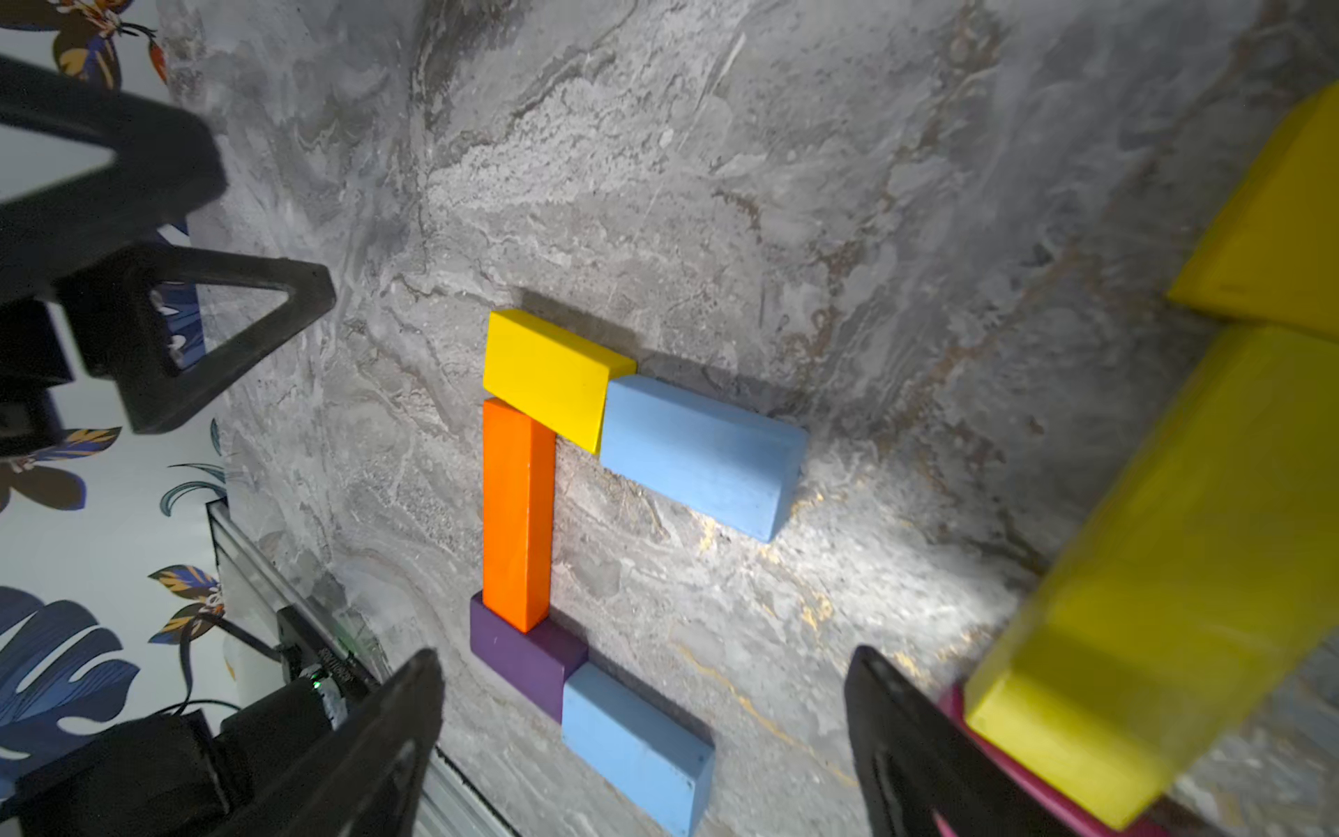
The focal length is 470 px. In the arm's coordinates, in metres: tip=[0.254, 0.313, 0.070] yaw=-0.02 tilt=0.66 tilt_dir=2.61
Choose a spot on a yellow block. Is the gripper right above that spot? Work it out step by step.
Yellow block: at (551, 373)
Going straight down, the gripper lands at: (764, 558)
Gap right in the picture ≈ -0.073 m
Gap up in the picture ≈ 0.051 m
Picture right, in the arm's axes = (cos(yaw), sin(yaw)) = (cos(-0.02), sin(-0.02)) = (1.000, -0.020)
Picture up, in the arm's axes = (-sin(yaw), cos(yaw)) = (0.020, 1.000)
Move = gap right × picture right + gap up × picture up = -0.073 × (1.000, -0.020) + 0.051 × (0.020, 1.000) = (-0.072, 0.052) m
Target = tip + move = (0.254, 0.313) + (-0.072, 0.052) = (0.182, 0.365) m
Length of the move = √((-0.072)² + 0.052²) = 0.089 m
Lined up (within 0.02 m)? 0.089 ≥ 0.02, so no
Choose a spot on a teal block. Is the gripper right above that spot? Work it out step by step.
Teal block: at (653, 759)
Going straight down, the gripper lands at: (764, 558)
Gap right in the picture ≈ -0.033 m
Gap up in the picture ≈ -0.076 m
Picture right, in the arm's axes = (cos(yaw), sin(yaw)) = (cos(-0.02), sin(-0.02)) = (1.000, -0.020)
Picture up, in the arm's axes = (-sin(yaw), cos(yaw)) = (0.020, 1.000)
Move = gap right × picture right + gap up × picture up = -0.033 × (1.000, -0.020) + (-0.076) × (0.020, 1.000) = (-0.035, -0.075) m
Target = tip + move = (0.254, 0.313) + (-0.035, -0.075) = (0.219, 0.238) m
Length of the move = √((-0.035)² + (-0.075)²) = 0.083 m
Lined up (within 0.02 m)? 0.083 ≥ 0.02, so no
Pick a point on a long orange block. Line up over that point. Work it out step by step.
Long orange block: at (518, 440)
Going straight down, the gripper lands at: (764, 558)
Gap right in the picture ≈ -0.095 m
Gap up in the picture ≈ 0.026 m
Picture right, in the arm's axes = (cos(yaw), sin(yaw)) = (cos(-0.02), sin(-0.02)) = (1.000, -0.020)
Picture up, in the arm's axes = (-sin(yaw), cos(yaw)) = (0.020, 1.000)
Move = gap right × picture right + gap up × picture up = -0.095 × (1.000, -0.020) + 0.026 × (0.020, 1.000) = (-0.094, 0.028) m
Target = tip + move = (0.254, 0.313) + (-0.094, 0.028) = (0.160, 0.341) m
Length of the move = √((-0.094)² + 0.028²) = 0.098 m
Lined up before the move (within 0.02 m)? 0.098 ≥ 0.02, so no
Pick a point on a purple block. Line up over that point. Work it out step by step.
Purple block: at (537, 658)
Going straight down, the gripper lands at: (764, 558)
Gap right in the picture ≈ -0.092 m
Gap up in the picture ≈ -0.062 m
Picture right, in the arm's axes = (cos(yaw), sin(yaw)) = (cos(-0.02), sin(-0.02)) = (1.000, -0.020)
Picture up, in the arm's axes = (-sin(yaw), cos(yaw)) = (0.020, 1.000)
Move = gap right × picture right + gap up × picture up = -0.092 × (1.000, -0.020) + (-0.062) × (0.020, 1.000) = (-0.093, -0.060) m
Target = tip + move = (0.254, 0.313) + (-0.093, -0.060) = (0.161, 0.253) m
Length of the move = √((-0.093)² + (-0.060)²) = 0.111 m
Lined up before the move (within 0.02 m)? 0.111 ≥ 0.02, so no
